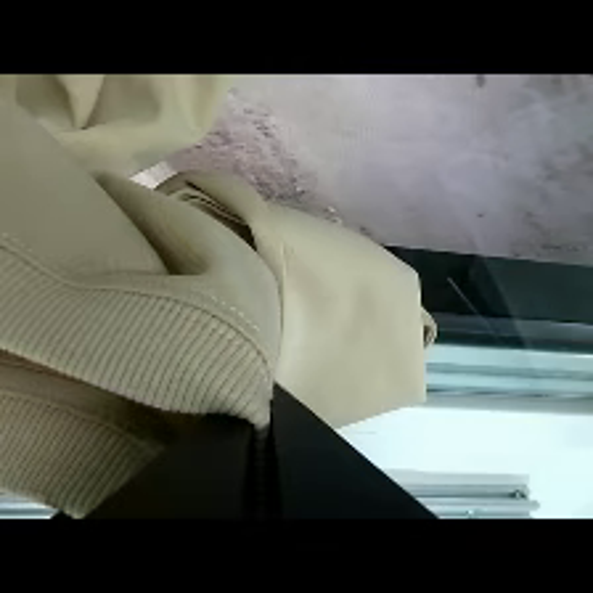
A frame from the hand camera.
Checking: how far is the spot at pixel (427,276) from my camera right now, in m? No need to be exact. 0.37 m
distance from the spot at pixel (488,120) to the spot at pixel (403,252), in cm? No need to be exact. 8 cm
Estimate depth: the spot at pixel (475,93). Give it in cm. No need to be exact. 32 cm
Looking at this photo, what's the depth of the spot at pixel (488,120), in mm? 329 mm
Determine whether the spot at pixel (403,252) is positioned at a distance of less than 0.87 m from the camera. yes
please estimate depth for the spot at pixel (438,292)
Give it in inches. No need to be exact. 15 in
